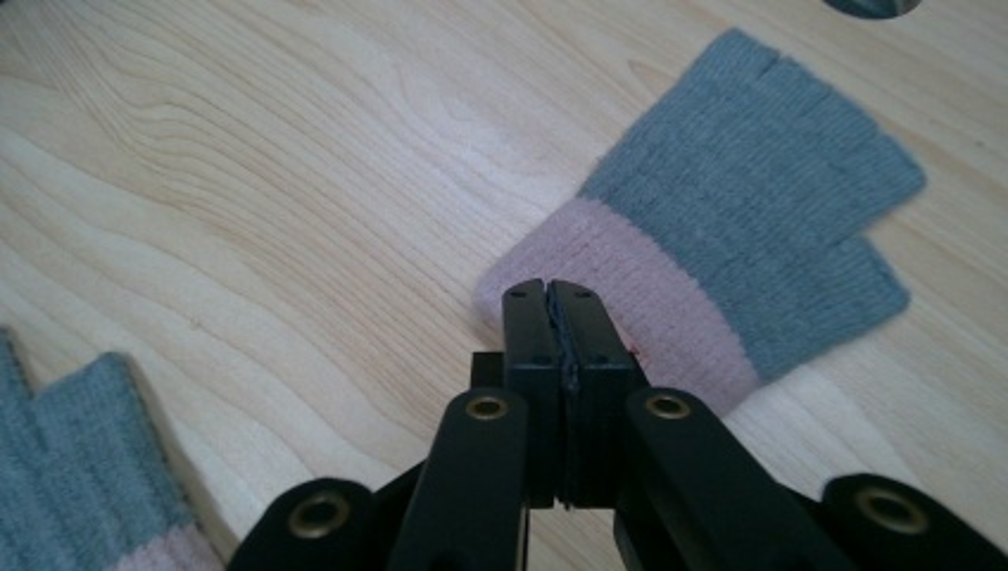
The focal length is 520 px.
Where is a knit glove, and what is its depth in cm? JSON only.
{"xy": [719, 212], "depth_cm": 17.1}
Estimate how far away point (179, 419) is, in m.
0.17
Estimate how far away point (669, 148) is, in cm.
18.2
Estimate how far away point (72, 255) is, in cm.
18.4
